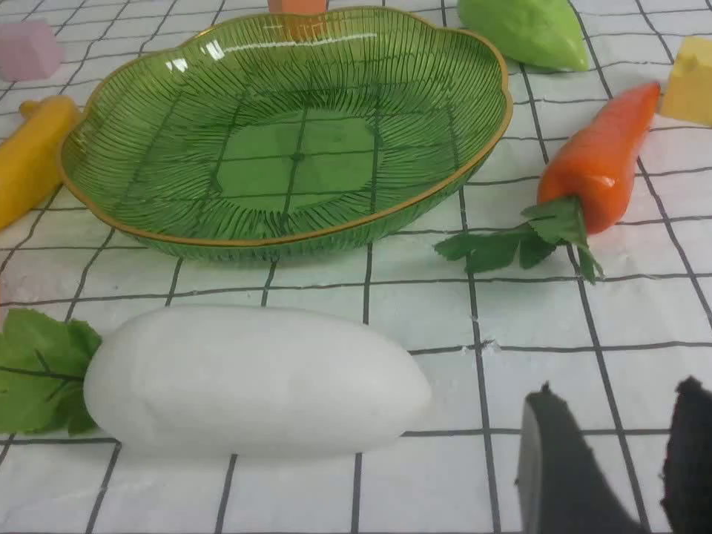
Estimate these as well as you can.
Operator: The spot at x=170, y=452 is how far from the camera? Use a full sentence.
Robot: The depth of the spot at x=170, y=452 is 9.6 in.
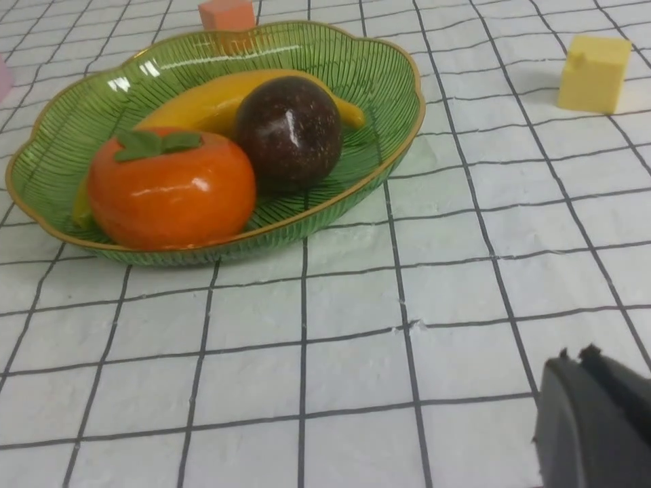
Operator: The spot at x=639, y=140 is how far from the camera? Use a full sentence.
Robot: The depth of the spot at x=639, y=140 is 13.9 in.
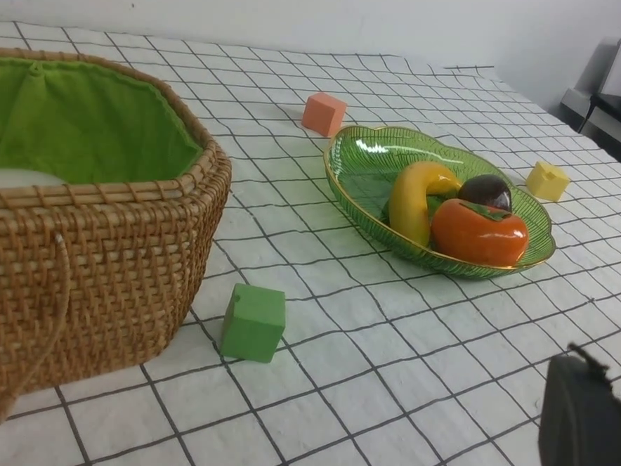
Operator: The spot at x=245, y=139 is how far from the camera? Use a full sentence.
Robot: The depth of the spot at x=245, y=139 is 27.4 in.
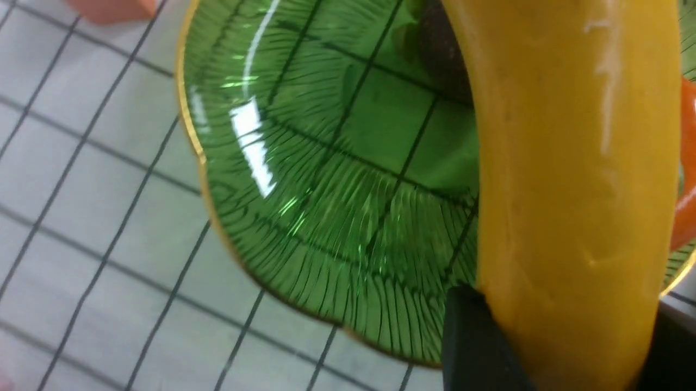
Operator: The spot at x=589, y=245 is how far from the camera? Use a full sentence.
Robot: The depth of the spot at x=589, y=245 is 2.9 in.
